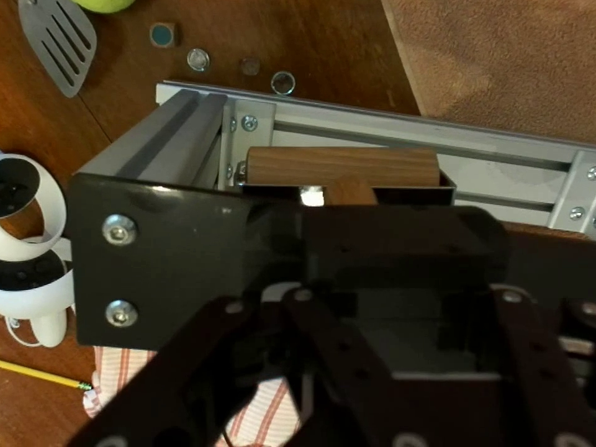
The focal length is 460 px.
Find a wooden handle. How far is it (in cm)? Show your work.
Pixel: (302, 171)
Endpoints: (247, 165), (438, 167)
Size in the image = √((438 - 247)² + (167 - 165)²) = 191 px
Physical size ≈ 9.0 cm
Distance = focal length × physical size / size in the image = 460 × 9.0 / 191 = 21.7 cm
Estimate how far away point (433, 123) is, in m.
0.40
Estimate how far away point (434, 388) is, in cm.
9.2
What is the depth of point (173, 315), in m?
0.20
